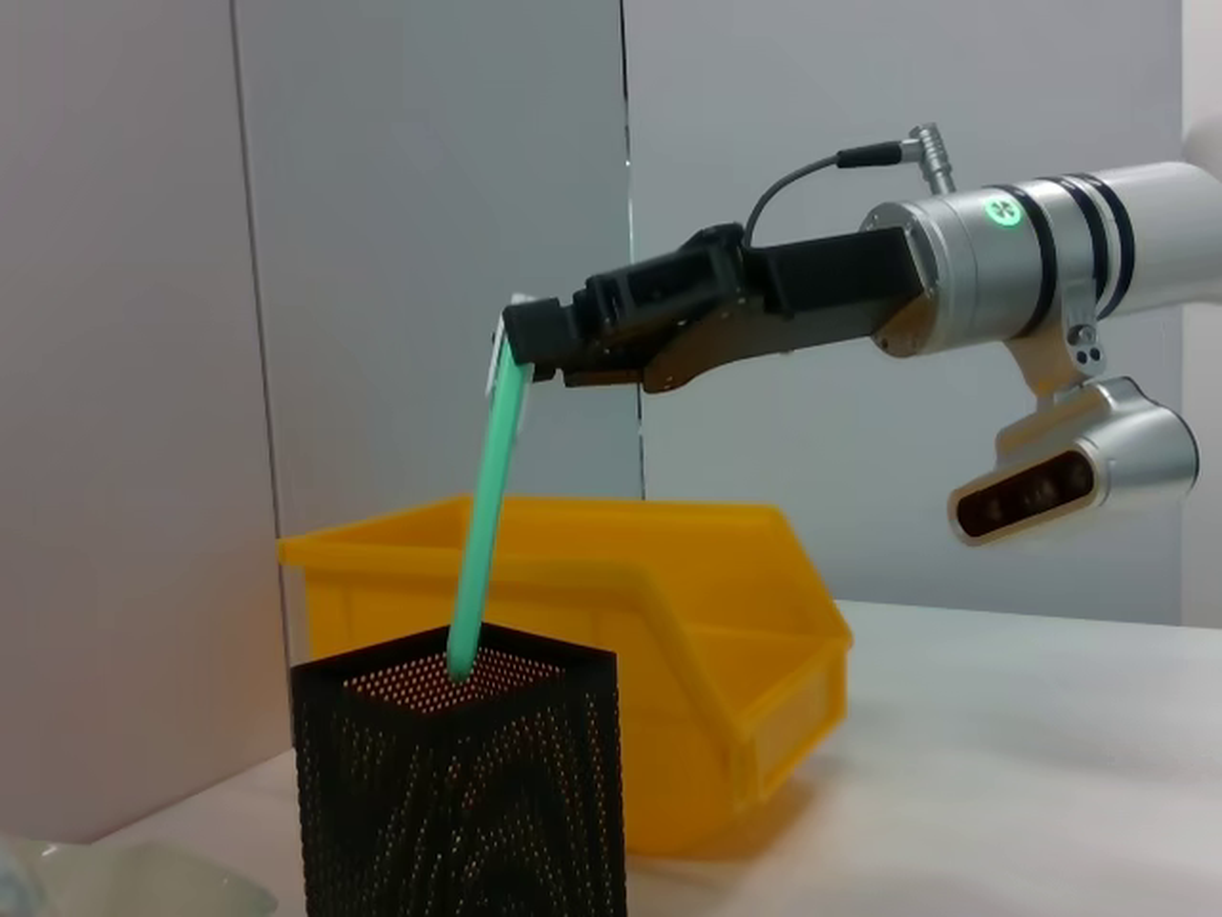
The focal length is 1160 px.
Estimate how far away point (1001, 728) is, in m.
0.583
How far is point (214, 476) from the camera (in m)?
0.558
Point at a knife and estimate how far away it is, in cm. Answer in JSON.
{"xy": [487, 518], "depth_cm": 36.7}
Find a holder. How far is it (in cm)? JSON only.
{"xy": [461, 784], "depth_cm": 31.1}
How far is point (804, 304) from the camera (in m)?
0.374
